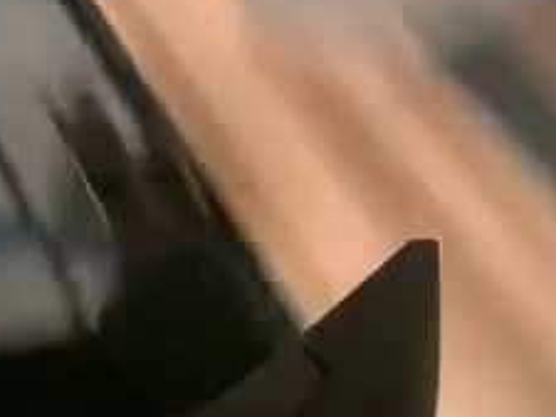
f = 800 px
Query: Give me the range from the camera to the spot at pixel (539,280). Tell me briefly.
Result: About 0.226 m.
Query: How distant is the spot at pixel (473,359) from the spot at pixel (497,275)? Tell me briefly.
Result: The distance is about 0.030 m.
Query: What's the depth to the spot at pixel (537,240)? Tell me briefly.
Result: Somewhere near 0.224 m.
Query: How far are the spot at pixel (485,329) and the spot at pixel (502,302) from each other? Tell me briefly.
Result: Best guess: 0.012 m.
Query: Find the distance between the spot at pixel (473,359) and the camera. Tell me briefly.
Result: About 0.248 m.
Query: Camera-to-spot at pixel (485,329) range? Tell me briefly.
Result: Roughly 0.243 m.
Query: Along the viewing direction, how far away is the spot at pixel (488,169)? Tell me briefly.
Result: The depth is 0.232 m.
